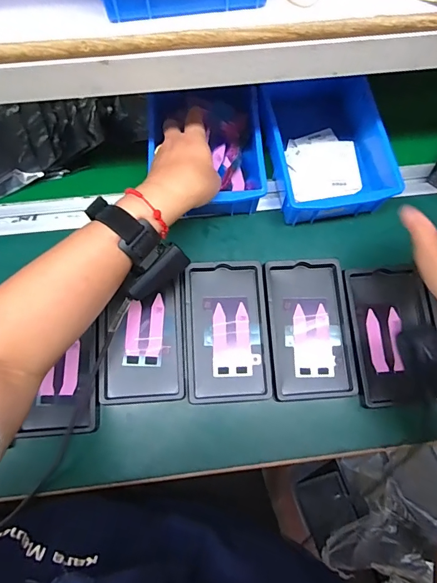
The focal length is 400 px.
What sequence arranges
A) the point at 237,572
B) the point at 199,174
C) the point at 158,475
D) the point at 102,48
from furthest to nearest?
the point at 158,475
the point at 199,174
the point at 102,48
the point at 237,572

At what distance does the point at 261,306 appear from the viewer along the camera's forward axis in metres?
0.470

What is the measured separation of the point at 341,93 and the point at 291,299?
27.8 centimetres

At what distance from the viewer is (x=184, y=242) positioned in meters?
0.486

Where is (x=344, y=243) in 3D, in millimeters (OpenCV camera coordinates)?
(156, -60, 499)

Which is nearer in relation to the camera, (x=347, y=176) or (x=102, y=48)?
(x=102, y=48)

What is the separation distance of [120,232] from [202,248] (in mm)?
146

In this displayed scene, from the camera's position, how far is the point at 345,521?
29.30 inches

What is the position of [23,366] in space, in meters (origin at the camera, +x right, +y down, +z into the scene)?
(-0.157, 0.061, 0.330)

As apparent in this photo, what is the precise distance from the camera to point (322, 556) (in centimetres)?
70.7

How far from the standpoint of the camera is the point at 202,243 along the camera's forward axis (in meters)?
0.493

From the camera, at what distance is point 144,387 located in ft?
1.492

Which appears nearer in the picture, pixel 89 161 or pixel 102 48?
pixel 102 48

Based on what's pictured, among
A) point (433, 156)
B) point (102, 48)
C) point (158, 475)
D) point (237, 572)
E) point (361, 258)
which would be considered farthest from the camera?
point (433, 156)

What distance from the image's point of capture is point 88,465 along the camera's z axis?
1.433ft

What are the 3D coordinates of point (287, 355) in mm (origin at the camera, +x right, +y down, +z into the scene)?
(79, 73, 466)

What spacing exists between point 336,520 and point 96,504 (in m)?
0.573

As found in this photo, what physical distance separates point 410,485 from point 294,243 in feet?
1.751

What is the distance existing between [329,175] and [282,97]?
12.5cm

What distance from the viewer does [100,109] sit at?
0.502 metres

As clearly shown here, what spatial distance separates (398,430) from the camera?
0.446m

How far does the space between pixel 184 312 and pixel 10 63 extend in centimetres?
28.2

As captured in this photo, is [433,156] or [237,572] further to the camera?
[433,156]
